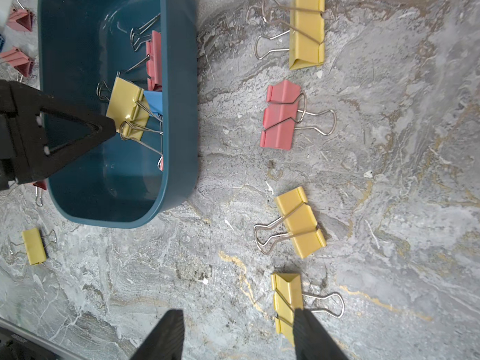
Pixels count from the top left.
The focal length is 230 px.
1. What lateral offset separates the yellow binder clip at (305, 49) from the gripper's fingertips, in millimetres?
right: 50
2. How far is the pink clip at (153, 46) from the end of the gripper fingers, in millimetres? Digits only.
251
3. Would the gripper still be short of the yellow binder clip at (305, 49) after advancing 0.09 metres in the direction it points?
yes
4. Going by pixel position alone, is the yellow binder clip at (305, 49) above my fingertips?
yes
